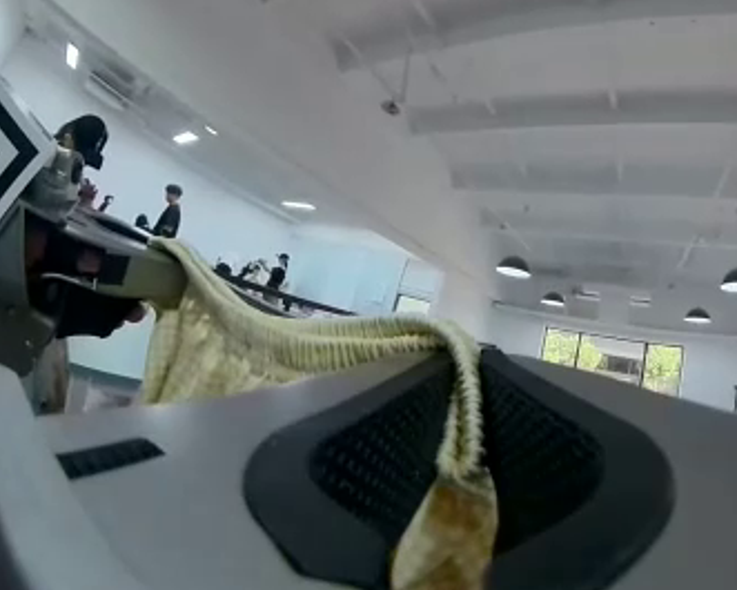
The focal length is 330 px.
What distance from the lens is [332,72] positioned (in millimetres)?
3531

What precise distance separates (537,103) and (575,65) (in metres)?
0.816

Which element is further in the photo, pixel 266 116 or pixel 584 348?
pixel 584 348

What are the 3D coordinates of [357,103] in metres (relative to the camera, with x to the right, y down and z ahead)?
(-0.257, -2.405, 3.942)

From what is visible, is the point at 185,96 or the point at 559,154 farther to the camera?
the point at 559,154

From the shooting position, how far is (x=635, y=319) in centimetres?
580.9

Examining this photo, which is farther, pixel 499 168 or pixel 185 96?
pixel 499 168

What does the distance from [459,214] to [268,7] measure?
4.667 metres

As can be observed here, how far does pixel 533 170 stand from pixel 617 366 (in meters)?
5.043

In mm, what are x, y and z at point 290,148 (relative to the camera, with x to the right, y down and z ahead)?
(-970, -1624, 3744)

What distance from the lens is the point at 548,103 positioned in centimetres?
302.4

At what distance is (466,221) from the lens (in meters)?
6.324

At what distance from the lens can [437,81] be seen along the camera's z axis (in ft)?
11.218

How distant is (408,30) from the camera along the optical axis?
2.695m

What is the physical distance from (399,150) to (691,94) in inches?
154.47

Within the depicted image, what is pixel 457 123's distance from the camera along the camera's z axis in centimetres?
395.5

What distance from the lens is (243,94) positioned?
3.117 metres

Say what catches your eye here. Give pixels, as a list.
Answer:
- cloth (277,348)
